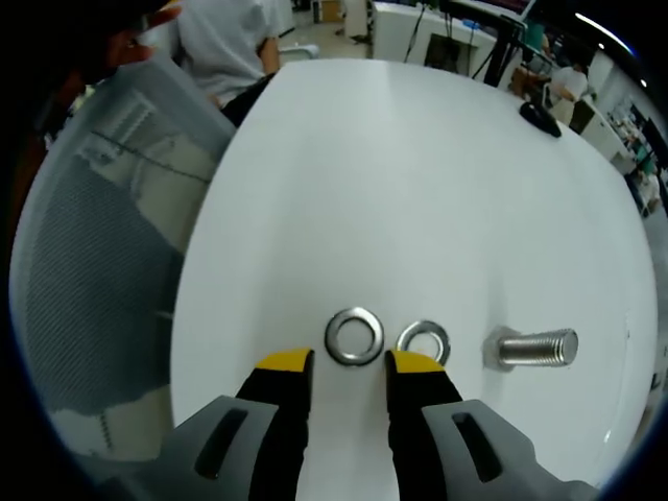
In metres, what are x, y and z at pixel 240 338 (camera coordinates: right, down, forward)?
(-0.064, 0.053, 0.123)

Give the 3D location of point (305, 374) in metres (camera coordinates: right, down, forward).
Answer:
(-0.016, 0.053, 0.087)

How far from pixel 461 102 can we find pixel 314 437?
14.89 inches

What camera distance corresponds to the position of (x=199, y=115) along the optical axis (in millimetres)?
167

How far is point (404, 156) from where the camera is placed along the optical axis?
0.170 metres

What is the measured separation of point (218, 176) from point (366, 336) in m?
0.182

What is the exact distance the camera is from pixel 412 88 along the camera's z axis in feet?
0.722

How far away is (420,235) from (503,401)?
13.9 cm

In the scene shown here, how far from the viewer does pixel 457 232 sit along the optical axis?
14.3 centimetres

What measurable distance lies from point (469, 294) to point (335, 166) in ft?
0.452

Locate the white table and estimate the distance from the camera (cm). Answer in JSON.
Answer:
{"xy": [418, 167], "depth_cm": 16.5}

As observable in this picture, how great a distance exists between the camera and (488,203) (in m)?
0.152

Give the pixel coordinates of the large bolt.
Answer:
(527,348)

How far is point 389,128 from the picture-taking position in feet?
0.605

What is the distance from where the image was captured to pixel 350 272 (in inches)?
5.36

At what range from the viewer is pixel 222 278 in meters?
0.138

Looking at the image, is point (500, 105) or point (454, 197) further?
point (500, 105)

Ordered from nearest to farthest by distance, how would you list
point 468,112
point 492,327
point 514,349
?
point 514,349 < point 492,327 < point 468,112

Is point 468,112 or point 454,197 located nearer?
point 454,197
